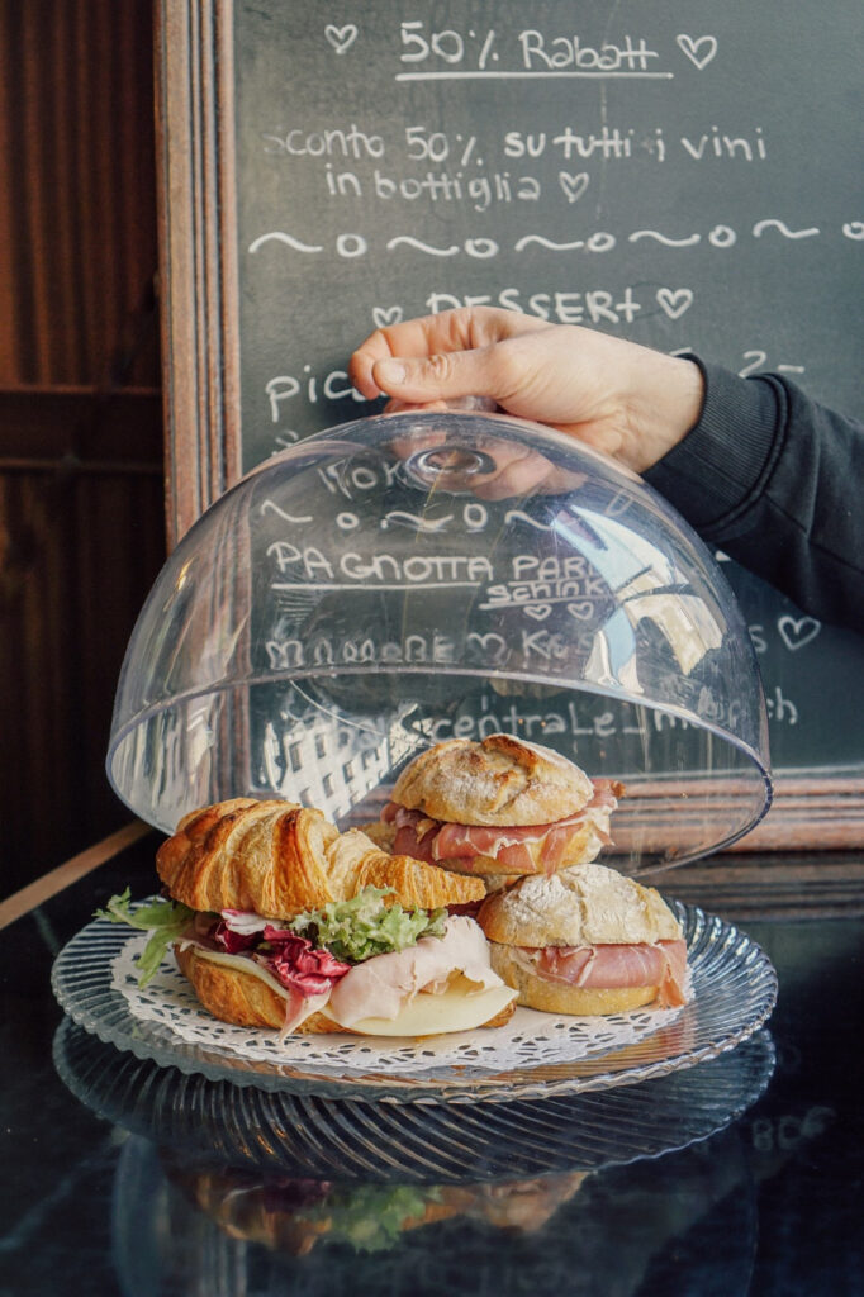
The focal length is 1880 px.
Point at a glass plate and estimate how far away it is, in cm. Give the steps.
Position in the image: (649, 1058)
Opposite edges: (84, 1026), (763, 1021)
Size in pixels = sqrt((763 - 84)^2 + (1026 - 1021)^2) = 679 px
Actual size: about 26.9 cm
Distance from the camera = focal length * actual size / size in pixels = 1880 * 26.9 / 679 = 74.5 cm
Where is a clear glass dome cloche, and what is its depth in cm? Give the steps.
Position in the image: (445, 633)
Opposite edges: (139, 617), (751, 649)
Size in pixels = sqrt((751 - 139)^2 + (649 - 617)^2) = 613 px
Actual size: about 26.6 cm
Distance from the camera = focal length * actual size / size in pixels = 1880 * 26.6 / 613 = 81.6 cm
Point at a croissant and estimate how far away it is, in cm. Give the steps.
Position in the image: (290, 863)
Opposite edges: (158, 850), (483, 883)
Size in pixels = sqrt((483 - 158)^2 + (883 - 850)^2) = 327 px
Actual size: about 13.6 cm
Distance from the camera = focal length * actual size / size in pixels = 1880 * 13.6 / 327 = 78.2 cm
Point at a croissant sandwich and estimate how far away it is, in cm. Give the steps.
Position in the image: (314, 926)
Opposite edges: (112, 899), (513, 992)
Size in pixels = sqrt((513 - 112)^2 + (992 - 899)^2) = 412 px
Actual size: about 16.8 cm
Distance from the camera = focal length * actual size / size in pixels = 1880 * 16.8 / 412 = 76.7 cm
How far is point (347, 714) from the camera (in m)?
0.976
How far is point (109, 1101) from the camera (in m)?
0.736
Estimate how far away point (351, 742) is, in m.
0.979
